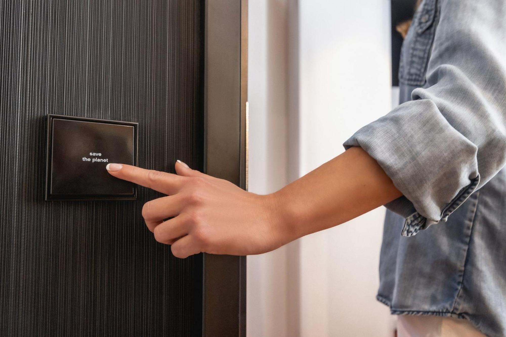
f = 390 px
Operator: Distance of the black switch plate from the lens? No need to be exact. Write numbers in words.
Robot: Three hundred eighty millimetres
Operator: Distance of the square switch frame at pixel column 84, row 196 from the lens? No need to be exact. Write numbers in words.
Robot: Three hundred seventy-eight millimetres
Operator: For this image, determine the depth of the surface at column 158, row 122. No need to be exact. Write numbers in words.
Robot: Four hundred thirty-one millimetres
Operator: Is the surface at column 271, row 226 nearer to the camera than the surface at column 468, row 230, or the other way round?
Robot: The surface at column 271, row 226
